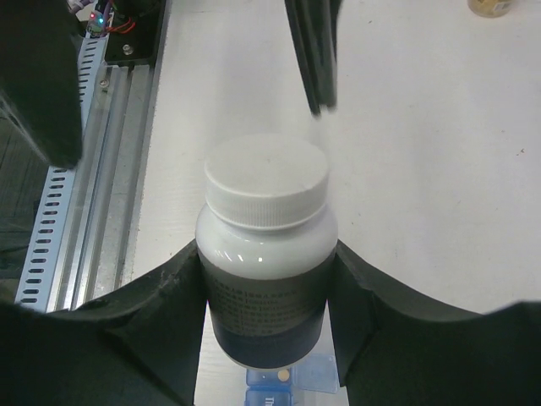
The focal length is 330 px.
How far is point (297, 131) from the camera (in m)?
0.374
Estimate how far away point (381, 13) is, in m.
0.419
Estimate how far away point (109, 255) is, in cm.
35.1
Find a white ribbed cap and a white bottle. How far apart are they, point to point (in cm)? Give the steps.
White ribbed cap: at (267, 181), depth ≈ 9.4 cm
White bottle: at (267, 232), depth ≈ 9.5 cm
Offset across the image ≈ 1.5 cm
Depth offset = 9.5 - 9.4 = 0.1 cm
Straight-line distance = sqrt(offset across the image^2 + depth offset^2) = sqrt(1.5^2 + 0.1^2) = 1.5 cm
